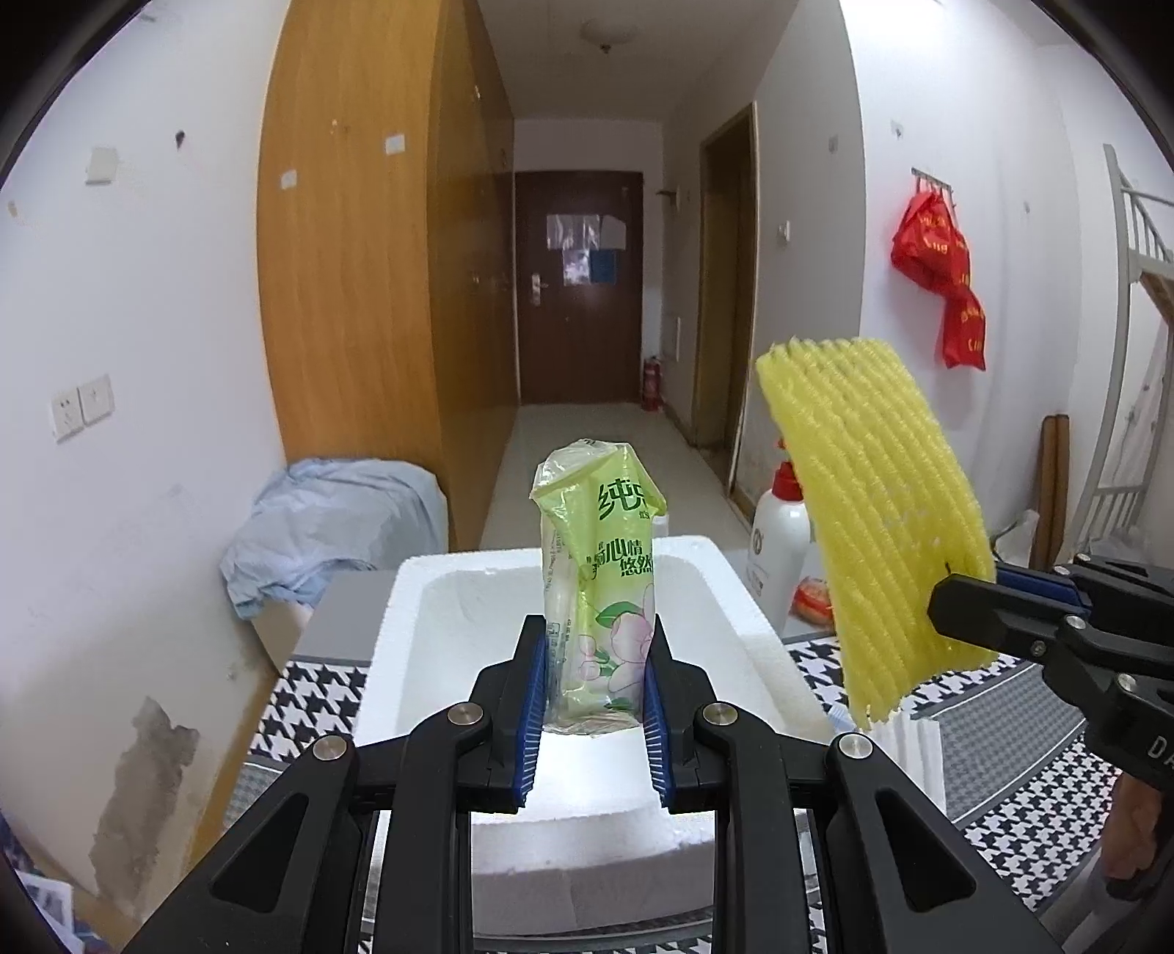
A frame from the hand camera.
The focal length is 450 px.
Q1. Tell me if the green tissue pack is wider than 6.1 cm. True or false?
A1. false

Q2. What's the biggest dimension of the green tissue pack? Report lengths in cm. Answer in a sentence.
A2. My estimate is 7.5 cm.

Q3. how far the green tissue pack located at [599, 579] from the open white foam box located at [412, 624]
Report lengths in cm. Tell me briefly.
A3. Just about 12.7 cm.

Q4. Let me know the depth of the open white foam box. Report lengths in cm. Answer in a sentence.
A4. The depth is 19.6 cm.

